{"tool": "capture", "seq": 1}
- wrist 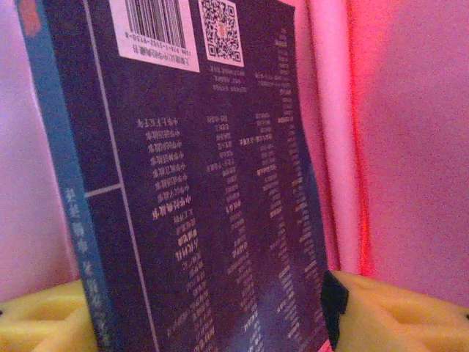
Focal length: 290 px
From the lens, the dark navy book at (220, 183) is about 9.1 centimeters away.
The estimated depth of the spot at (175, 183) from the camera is 7.5 centimeters.
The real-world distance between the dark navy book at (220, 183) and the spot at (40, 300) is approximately 5.6 centimeters.
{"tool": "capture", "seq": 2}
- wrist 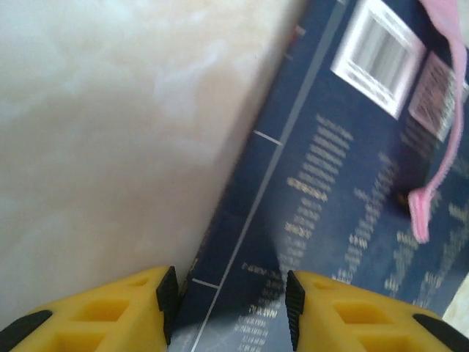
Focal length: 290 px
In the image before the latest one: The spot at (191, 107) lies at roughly 8.1 centimeters from the camera.
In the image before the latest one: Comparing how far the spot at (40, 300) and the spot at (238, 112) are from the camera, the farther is the spot at (238, 112).
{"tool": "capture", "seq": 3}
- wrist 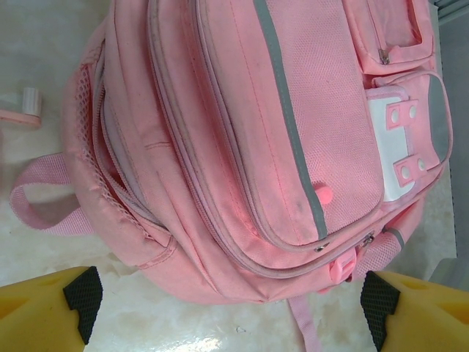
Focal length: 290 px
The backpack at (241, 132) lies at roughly 18.0 centimeters from the camera.
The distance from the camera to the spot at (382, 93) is 27.5 centimeters.
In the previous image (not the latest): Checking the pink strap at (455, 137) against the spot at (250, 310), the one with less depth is the spot at (250, 310).
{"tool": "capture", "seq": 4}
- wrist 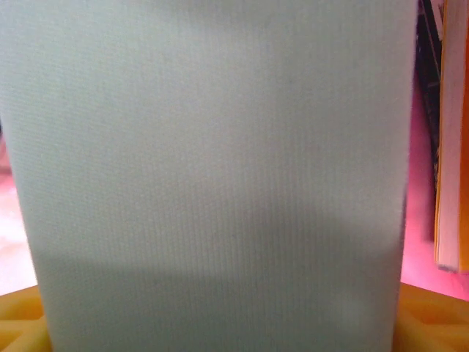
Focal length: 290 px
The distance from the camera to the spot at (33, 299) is 7.1 centimeters.
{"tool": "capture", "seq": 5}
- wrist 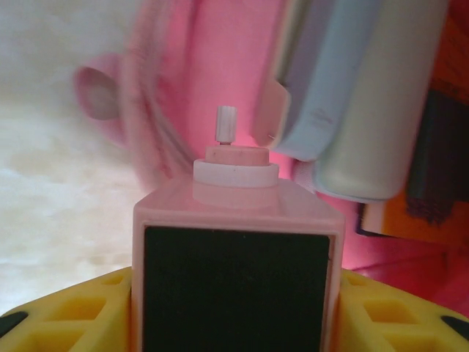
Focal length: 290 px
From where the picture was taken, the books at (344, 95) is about 19.5 centimeters away.
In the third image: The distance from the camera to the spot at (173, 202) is 17.5 centimeters.
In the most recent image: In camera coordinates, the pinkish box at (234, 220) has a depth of 6.6 centimeters.
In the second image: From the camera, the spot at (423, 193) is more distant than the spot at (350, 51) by 2.0 centimeters.
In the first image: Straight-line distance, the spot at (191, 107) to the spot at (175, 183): 2.3 centimeters.
